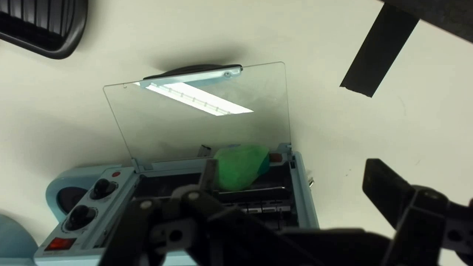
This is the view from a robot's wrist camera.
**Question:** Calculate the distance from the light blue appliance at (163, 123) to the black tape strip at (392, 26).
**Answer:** The 3D distance between the light blue appliance at (163, 123) and the black tape strip at (392, 26) comes to 35.2cm.

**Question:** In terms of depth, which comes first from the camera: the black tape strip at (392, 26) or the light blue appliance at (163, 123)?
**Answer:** Of the black tape strip at (392, 26) and the light blue appliance at (163, 123), the one in front from the camera's view is the black tape strip.

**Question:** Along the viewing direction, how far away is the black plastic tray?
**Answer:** Seen from the camera, the black plastic tray lies at a depth of 37.4cm.

